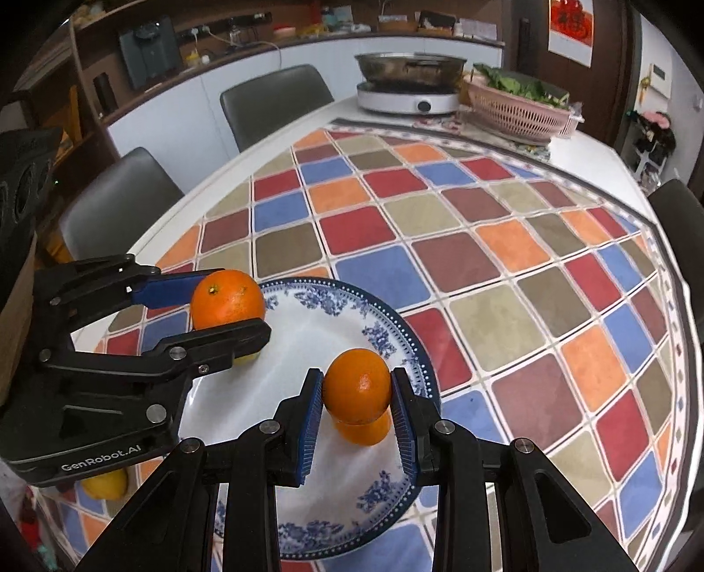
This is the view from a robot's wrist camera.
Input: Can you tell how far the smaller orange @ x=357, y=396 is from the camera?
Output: It's 106 mm away.
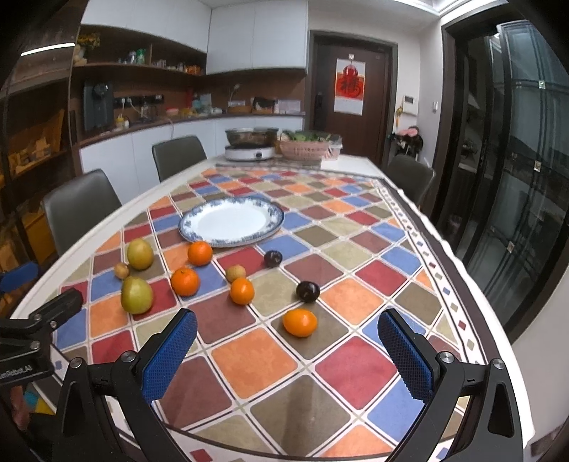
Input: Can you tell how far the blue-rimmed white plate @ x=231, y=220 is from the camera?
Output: It's 440 mm away.
